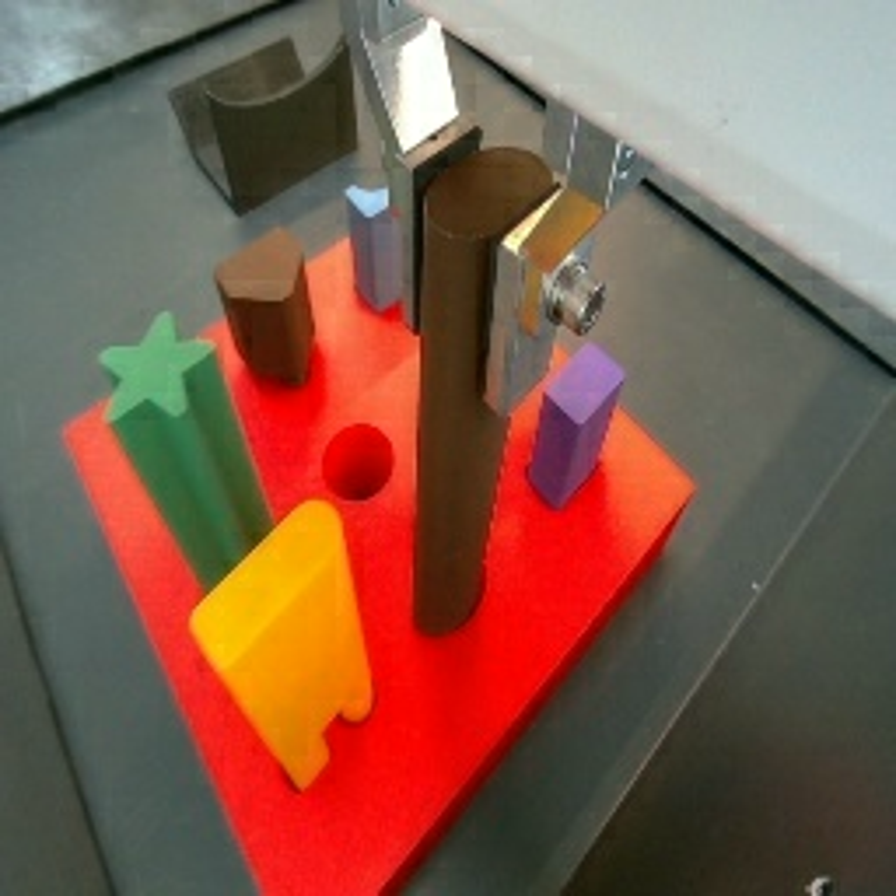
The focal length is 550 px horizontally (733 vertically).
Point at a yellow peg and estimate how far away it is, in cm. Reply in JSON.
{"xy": [288, 638], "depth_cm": 14.2}
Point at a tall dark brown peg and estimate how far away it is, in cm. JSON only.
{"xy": [456, 404], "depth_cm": 15.1}
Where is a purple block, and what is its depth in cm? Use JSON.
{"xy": [575, 421], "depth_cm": 22.3}
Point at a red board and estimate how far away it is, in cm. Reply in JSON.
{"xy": [526, 614], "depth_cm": 23.9}
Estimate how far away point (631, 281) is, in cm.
41.0
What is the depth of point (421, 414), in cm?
16.3
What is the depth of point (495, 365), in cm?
13.3
